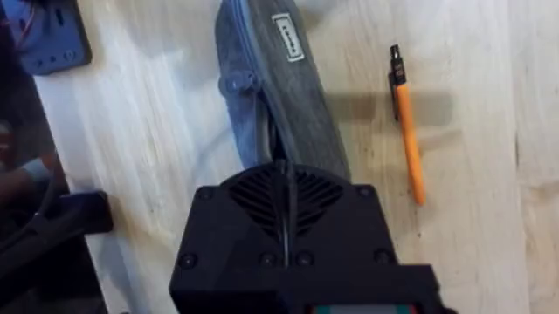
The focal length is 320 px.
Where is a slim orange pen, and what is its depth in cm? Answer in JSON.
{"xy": [408, 131], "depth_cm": 28.9}
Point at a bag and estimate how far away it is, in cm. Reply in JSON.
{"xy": [281, 96], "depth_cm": 21.1}
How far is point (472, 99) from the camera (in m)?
0.284
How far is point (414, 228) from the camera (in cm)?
31.2
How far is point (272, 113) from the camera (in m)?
0.211
